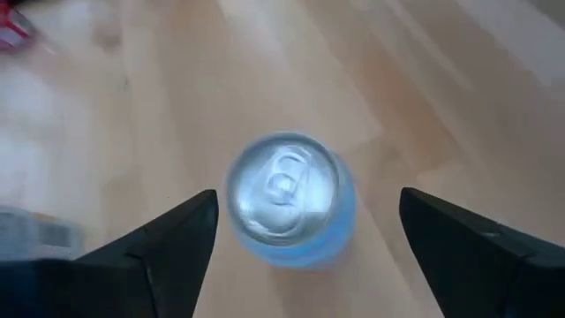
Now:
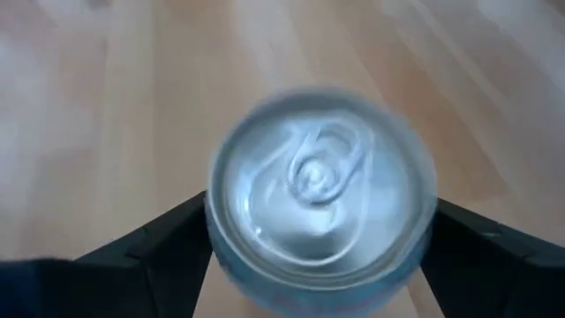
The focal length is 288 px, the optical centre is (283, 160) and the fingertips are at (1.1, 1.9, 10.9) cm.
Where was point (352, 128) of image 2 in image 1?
[299, 156]
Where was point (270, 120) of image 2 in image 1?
[255, 152]
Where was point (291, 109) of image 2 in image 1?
[266, 145]
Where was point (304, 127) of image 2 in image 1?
[272, 158]
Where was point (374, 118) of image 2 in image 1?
[313, 145]
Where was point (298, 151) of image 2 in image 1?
[268, 174]
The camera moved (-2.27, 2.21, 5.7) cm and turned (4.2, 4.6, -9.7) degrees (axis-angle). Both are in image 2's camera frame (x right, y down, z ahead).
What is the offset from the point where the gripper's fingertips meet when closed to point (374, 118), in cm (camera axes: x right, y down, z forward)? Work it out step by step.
In image 1: (313, 145)
Lens distortion: small
Without the rotation = (313, 145) rotated by (-4.2, -4.6, 9.7) degrees = (290, 169)
Disparity in x = 290 − 374 = -84 px
Pixels from centre = 290 − 283 = 7 px
Depth = (focal length × move right − pixels from centre × move ahead) / disparity = (288 × (-2.27) − 7 × 5.7) / (-84) = (-653.76 − 39.9) / (-84) = -693.66 / (-84) = 8.3 cm
Right of the camera = (x − centre x) × depth / focal length = (374 − 283) × 8.3 / 288 = 2.6 cm
Down from the camera = (y − centre y) × depth / focal length = (118 − 160) × 8.3 / 288 = -1.2 cm
From the fingertips = (right, down, depth) − fingertips = (2.6, -1.2, 8.3) − (1.1, 1.9, 10.9) = (1.5, -3.1, -2.6) cm
Would closing now pinch that exact spot? no
